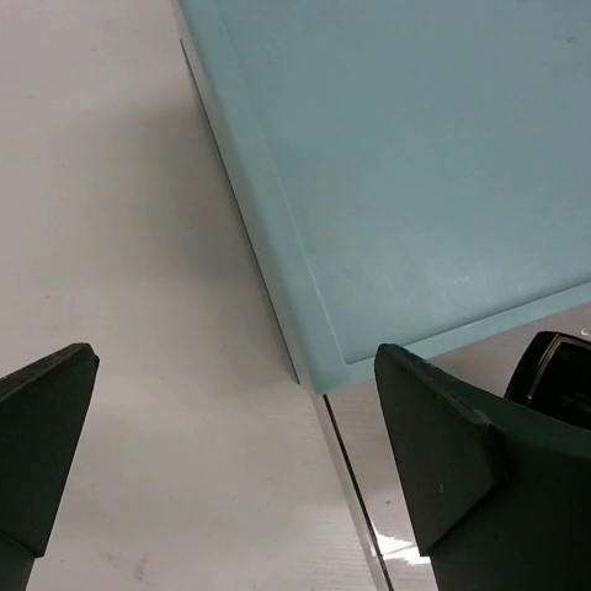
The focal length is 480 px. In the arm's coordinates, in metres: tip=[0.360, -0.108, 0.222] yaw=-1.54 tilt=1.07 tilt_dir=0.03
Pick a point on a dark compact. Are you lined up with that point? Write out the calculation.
Dark compact: at (568, 378)
Where the gripper would land, going straight down: (253, 375)
Offset right in the picture ≈ 0.168 m
Offset up in the picture ≈ -0.006 m
Picture right, in the arm's axes = (cos(yaw), sin(yaw)) = (cos(-1.54), sin(-1.54)) = (0.031, -1.000)
Picture up, in the arm's axes = (-sin(yaw), cos(yaw)) = (1.000, 0.031)
Move = offset right × picture right + offset up × picture up = 0.168 × (0.031, -1.000) + (-0.006) × (1.000, 0.031) = (-0.001, -0.168) m
Target = tip + move = (0.360, -0.108) + (-0.001, -0.168) = (0.359, -0.276) m
Distance to move = √((-0.001)² + (-0.168)²) = 0.168 m
Lined up (within 0.02 m)? 0.168 ≥ 0.02, so no
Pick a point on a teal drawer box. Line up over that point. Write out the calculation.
Teal drawer box: at (438, 160)
Where the gripper would land, going straight down: (253, 375)
Offset right in the picture ≈ 0.086 m
Offset up in the picture ≈ 0.088 m
Picture right, in the arm's axes = (cos(yaw), sin(yaw)) = (cos(-1.54), sin(-1.54)) = (0.031, -1.000)
Picture up, in the arm's axes = (-sin(yaw), cos(yaw)) = (1.000, 0.031)
Move = offset right × picture right + offset up × picture up = 0.086 × (0.031, -1.000) + 0.088 × (1.000, 0.031) = (0.091, -0.083) m
Target = tip + move = (0.360, -0.108) + (0.091, -0.083) = (0.451, -0.191) m
Distance to move = √(0.091² + (-0.083)²) = 0.123 m
Lined up already (within 0.02 m)? 0.123 ≥ 0.02, so no
